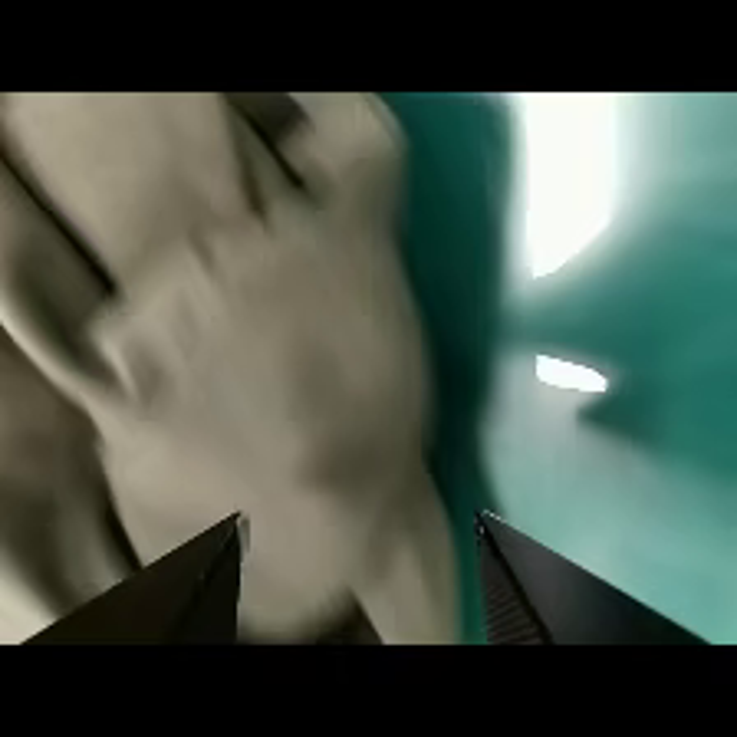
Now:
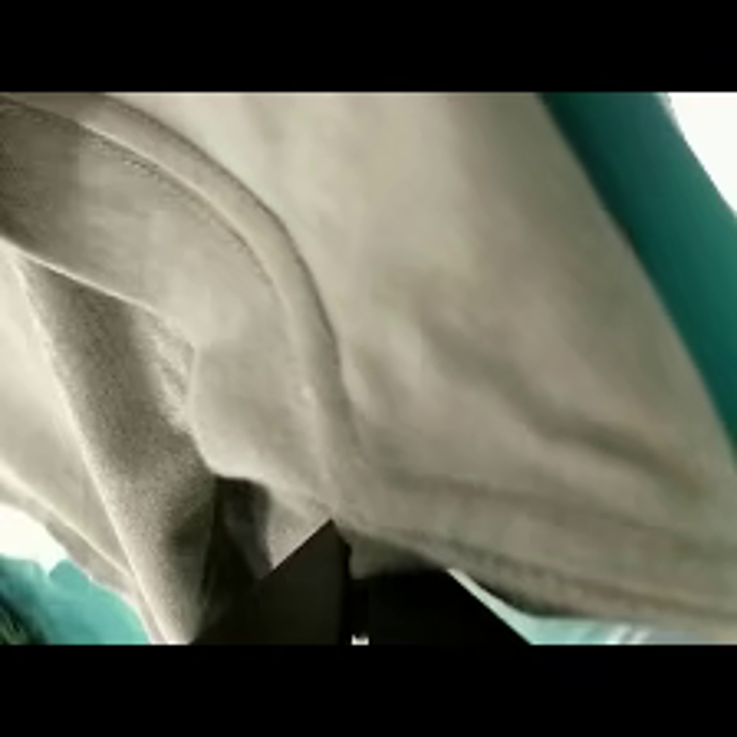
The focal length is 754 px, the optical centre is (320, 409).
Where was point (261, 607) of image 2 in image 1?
on the gripper
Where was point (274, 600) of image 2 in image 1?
on the gripper
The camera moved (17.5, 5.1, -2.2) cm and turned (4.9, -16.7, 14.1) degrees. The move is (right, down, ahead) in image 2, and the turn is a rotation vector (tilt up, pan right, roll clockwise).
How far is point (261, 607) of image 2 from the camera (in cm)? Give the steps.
Same point in image 1: it moves with the camera, so can't triangulate
Depth by eye: about 11.8 cm
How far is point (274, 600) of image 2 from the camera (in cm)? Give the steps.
Same point in image 1: it moves with the camera, so can't triangulate
Depth by eye: about 12.0 cm
